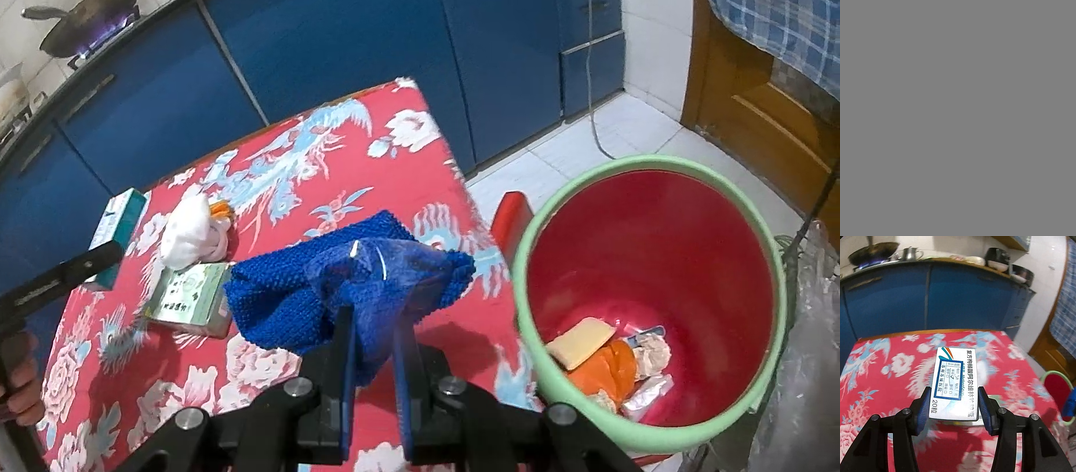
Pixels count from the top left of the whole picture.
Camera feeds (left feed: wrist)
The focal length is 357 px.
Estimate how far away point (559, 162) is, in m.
0.964
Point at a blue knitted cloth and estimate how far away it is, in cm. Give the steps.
Position in the image: (319, 301)
Edges: (332, 232), (380, 367)
Size in pixels = √((380 - 332)² + (367 - 232)²) = 143 px
Real size ≈ 5.1 cm
Distance from the camera = focal length × real size / size in pixels = 357 × 5.1 / 143 = 12.7 cm
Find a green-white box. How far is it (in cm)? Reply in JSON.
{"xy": [191, 301], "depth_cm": 25.0}
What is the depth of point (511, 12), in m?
0.739
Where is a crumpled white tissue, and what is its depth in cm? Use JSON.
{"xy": [188, 235], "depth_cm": 26.9}
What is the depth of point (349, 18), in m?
0.625
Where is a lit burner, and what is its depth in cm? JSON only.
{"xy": [106, 34], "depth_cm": 58.3}
